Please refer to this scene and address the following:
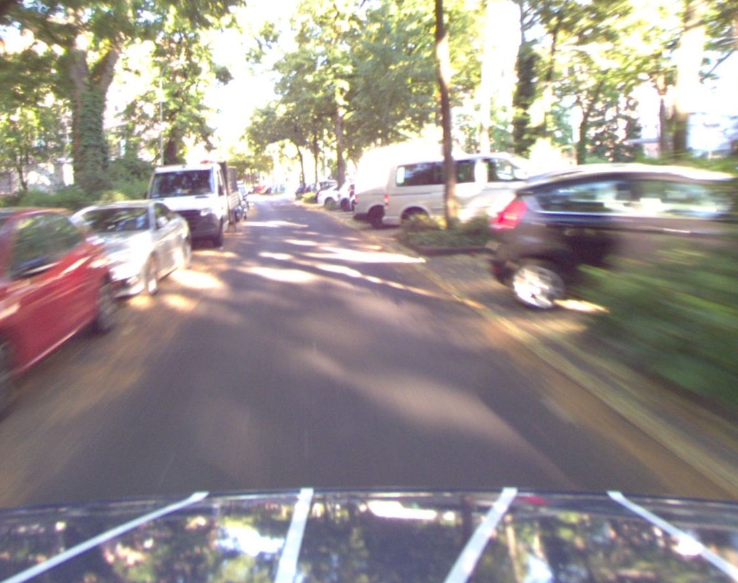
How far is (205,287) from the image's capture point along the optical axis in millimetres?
9891

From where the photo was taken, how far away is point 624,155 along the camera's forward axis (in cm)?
7026

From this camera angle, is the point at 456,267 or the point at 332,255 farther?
the point at 332,255

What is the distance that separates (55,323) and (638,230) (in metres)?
5.51

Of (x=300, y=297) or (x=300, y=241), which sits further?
(x=300, y=241)

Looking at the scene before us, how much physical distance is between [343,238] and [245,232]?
5014 mm

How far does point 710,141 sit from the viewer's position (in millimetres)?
4426

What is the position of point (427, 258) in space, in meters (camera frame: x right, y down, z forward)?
(1.07, -0.68, 11.79)

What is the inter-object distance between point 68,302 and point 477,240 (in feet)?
27.0

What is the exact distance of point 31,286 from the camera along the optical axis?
4.42 m

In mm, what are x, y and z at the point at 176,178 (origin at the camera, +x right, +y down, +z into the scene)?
(-5248, -3030, 15526)

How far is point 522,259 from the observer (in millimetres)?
6709

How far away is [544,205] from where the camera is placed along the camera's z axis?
6679 millimetres

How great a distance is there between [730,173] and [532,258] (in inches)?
99.5

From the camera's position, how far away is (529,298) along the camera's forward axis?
6792mm

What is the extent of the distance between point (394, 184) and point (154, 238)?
296 inches

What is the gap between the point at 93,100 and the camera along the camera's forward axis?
21544 millimetres

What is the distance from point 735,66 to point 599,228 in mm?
2473

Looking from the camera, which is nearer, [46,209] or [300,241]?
[300,241]

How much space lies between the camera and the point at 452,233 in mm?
12828

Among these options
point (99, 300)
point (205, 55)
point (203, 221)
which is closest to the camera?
point (99, 300)

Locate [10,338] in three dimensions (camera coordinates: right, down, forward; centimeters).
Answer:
(-266, 35, 428)

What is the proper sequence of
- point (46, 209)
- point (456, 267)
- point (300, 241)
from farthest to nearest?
point (46, 209) > point (300, 241) > point (456, 267)
